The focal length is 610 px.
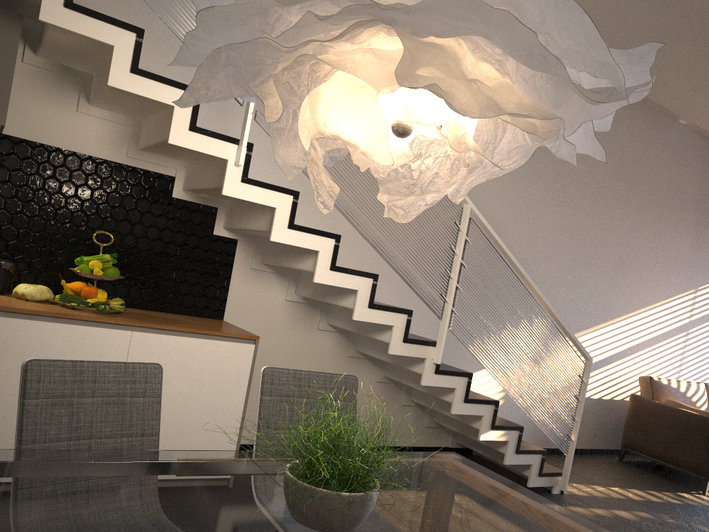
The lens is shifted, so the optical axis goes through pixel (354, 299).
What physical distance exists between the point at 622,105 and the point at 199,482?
4.46 ft

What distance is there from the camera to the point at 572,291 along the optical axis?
229 inches

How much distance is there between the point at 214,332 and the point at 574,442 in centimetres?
283

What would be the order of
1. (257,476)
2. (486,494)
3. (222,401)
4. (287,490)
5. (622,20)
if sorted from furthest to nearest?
(622,20), (222,401), (486,494), (257,476), (287,490)

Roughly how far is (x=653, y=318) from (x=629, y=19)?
3.42 m

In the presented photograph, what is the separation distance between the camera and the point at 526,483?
4755 mm

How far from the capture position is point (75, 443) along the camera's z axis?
1.79 m

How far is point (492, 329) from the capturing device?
3.98 metres

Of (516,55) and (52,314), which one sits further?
(52,314)

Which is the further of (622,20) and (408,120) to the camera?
(622,20)

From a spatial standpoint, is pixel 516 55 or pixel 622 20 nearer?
pixel 516 55

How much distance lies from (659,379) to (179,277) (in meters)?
4.87

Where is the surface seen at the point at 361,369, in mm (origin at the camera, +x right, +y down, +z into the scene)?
(55, 527, 4634)

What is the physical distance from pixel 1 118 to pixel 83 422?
1861 millimetres

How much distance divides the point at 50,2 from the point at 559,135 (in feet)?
7.16

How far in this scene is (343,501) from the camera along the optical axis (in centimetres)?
139

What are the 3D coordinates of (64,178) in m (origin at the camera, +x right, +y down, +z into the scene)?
(-1.60, -0.67, 3.39)

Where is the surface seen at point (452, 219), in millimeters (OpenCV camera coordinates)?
(589, -480, 3687)

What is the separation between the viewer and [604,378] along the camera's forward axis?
6241 mm

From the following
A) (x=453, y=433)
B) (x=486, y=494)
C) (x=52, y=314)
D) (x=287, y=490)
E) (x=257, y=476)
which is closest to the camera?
(x=287, y=490)

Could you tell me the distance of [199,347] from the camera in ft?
10.8

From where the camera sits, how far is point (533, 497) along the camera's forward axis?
2008mm

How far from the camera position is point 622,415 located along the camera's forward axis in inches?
255
